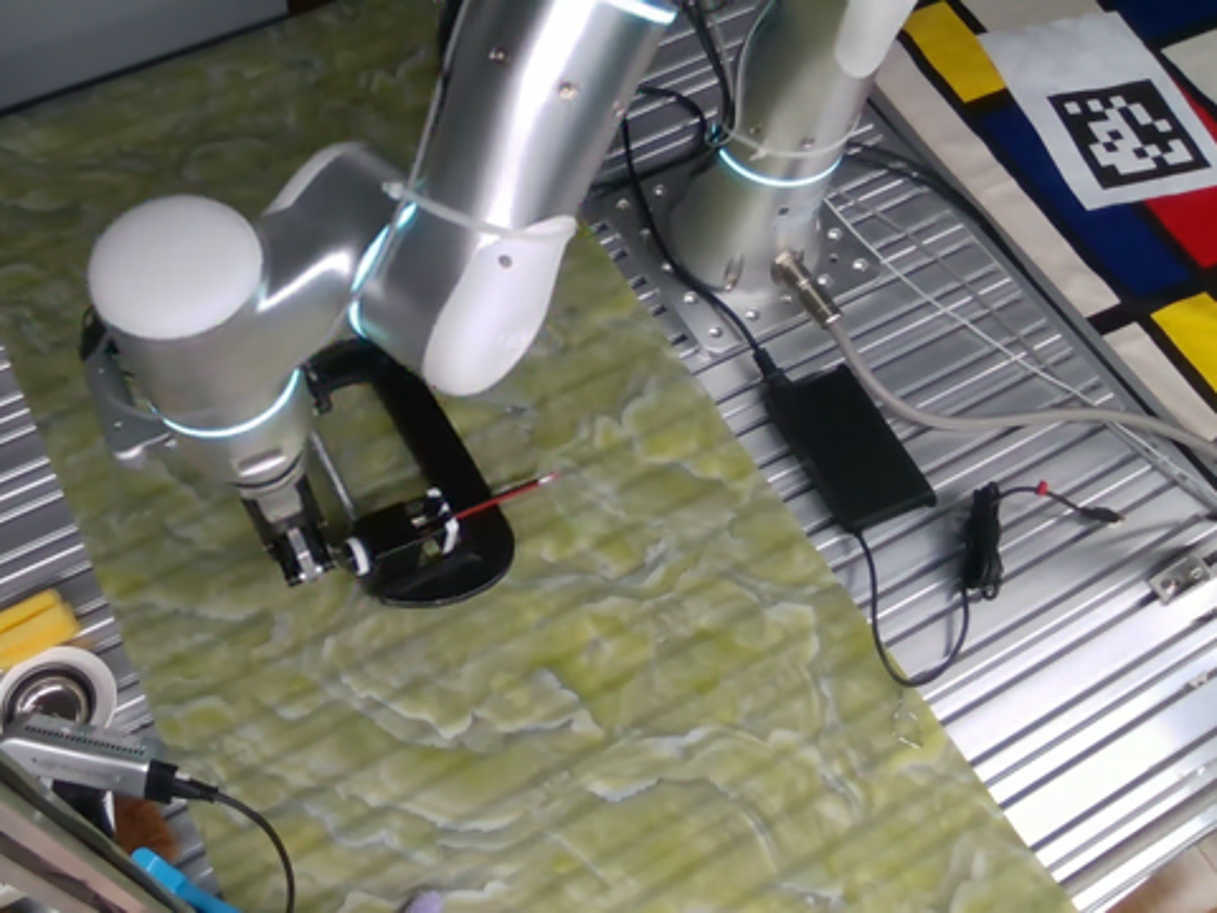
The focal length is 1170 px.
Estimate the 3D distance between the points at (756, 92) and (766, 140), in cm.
4.7
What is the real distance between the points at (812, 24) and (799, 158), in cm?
14.7
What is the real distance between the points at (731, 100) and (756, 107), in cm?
3.5
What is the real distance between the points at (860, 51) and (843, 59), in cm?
1.5
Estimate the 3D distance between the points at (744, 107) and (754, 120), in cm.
1.5
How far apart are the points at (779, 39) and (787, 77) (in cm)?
3.2
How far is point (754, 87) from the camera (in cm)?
100.9
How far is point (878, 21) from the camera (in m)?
0.896
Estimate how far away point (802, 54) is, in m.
0.954
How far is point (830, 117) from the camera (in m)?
1.006
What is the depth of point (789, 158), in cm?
104.8
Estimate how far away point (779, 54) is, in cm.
97.0
